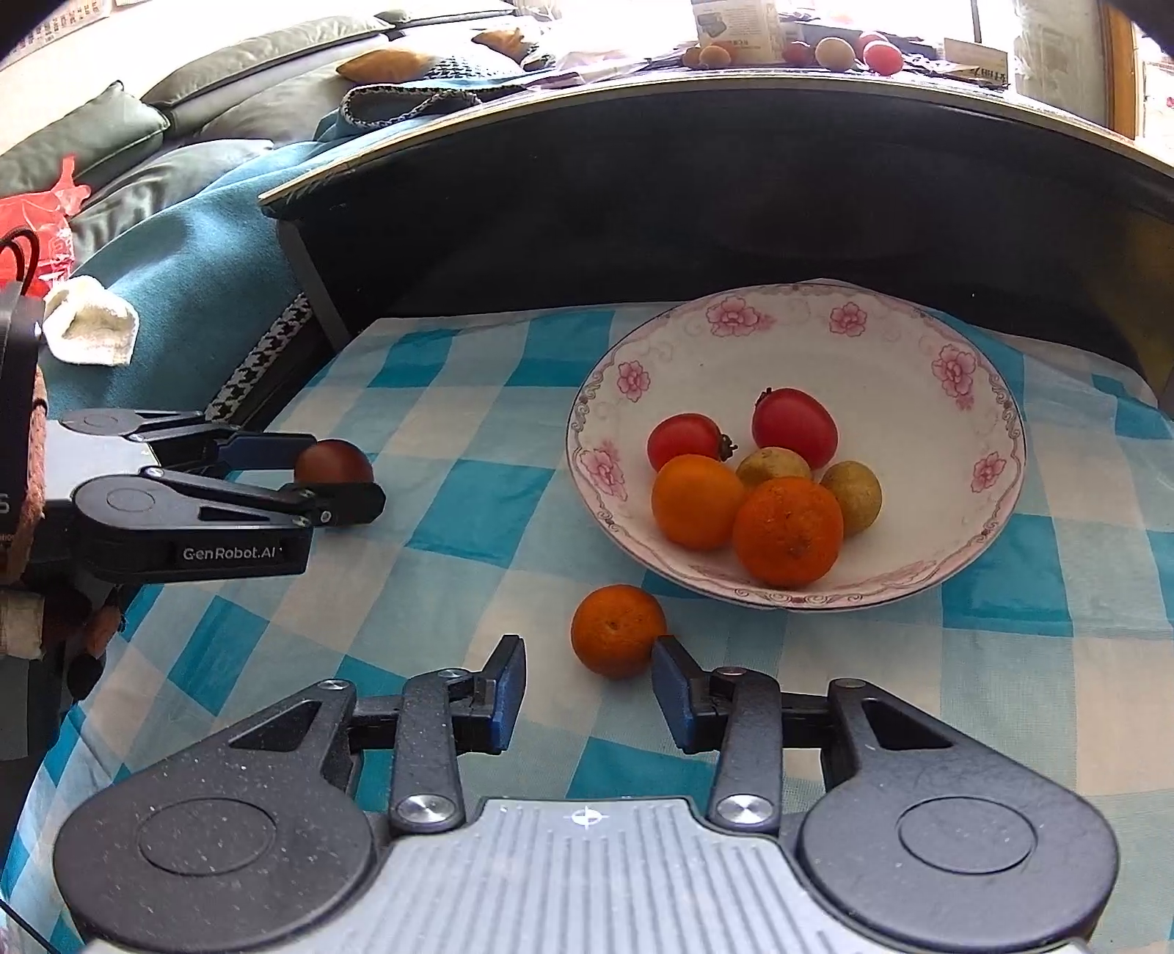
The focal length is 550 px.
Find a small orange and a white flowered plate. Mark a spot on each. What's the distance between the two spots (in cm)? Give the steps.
Small orange: pixel (618, 630), depth ≈ 15.9 cm
White flowered plate: pixel (734, 346), depth ≈ 24.5 cm
Offset in the image plane ≈ 13.1 cm
Depth offset = 24.5 − 15.9 = 8.6 cm
Straight-line distance = √(offset in the image plane² + depth offset²) = √(13.1² + 8.6²) = 15.7 cm
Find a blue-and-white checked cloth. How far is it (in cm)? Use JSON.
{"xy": [456, 514], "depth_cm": 23.9}
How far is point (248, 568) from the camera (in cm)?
15.1
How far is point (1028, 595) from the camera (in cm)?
14.3
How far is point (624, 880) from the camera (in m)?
0.05
